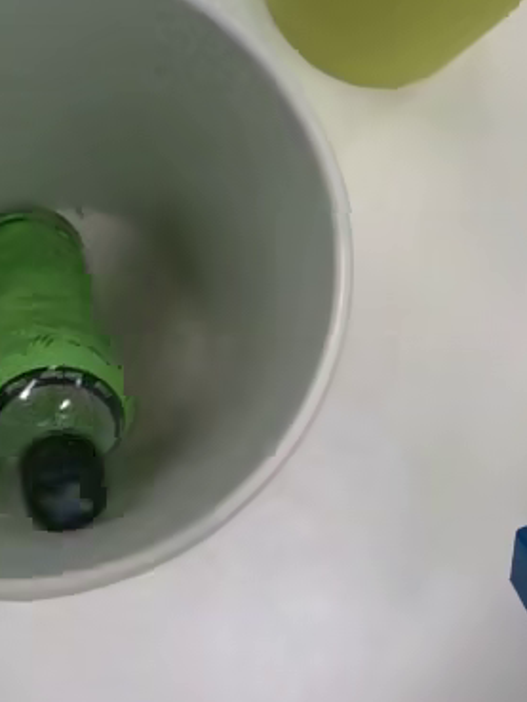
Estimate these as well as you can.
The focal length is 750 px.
The gray bin located at 263,204 is at a depth of 30.3 cm.
Of the surface at 65,196 and the plastic bottle located at 42,362, the one in front from the camera's view is the plastic bottle located at 42,362.
Relative to the camera, the surface at 449,687 sits at a depth of 46.0 cm.
The distance between the lens and the surface at 103,423 is 30.0 cm.
In this image, the depth of the surface at 480,244 is roughly 50.4 cm.
A straight line from the plastic bottle located at 42,362 to the gray bin located at 263,204 would be 10.9 cm long.
The surface at 97,212 has a depth from the camera of 45.3 cm.
The 3D distance between the surface at 97,212 and the surface at 510,244 comes to 27.4 cm.
